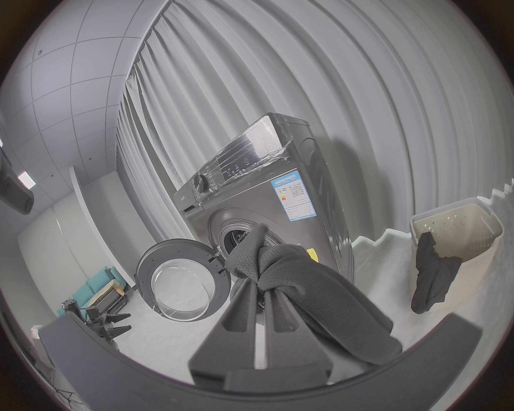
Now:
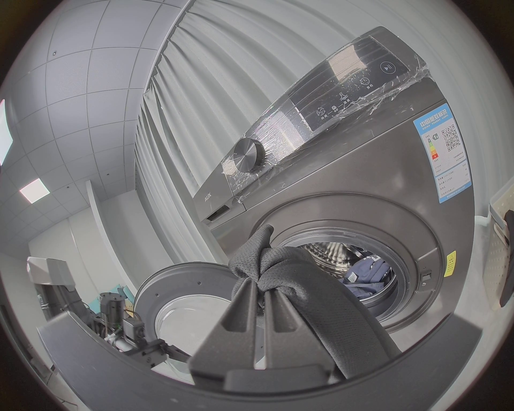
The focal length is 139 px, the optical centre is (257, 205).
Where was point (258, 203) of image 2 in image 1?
[209, 207]
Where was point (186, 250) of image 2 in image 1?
[169, 230]
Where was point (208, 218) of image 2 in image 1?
[184, 211]
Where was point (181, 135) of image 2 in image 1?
[163, 128]
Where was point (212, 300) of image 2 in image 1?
[189, 262]
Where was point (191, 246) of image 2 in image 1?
[173, 227]
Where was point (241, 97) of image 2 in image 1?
[214, 103]
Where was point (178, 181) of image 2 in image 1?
[160, 169]
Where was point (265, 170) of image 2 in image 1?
[209, 192]
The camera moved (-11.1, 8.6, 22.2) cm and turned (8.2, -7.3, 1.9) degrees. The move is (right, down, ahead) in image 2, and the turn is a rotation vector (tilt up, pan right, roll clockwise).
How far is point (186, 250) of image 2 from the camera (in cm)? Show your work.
Match in image 1: (169, 230)
Lens distortion: too large to triangulate
Depth by eye ≈ 177.1 cm
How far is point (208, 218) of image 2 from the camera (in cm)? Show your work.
Match in image 1: (184, 211)
Lens distortion: too large to triangulate
Depth by eye ≈ 41.2 cm
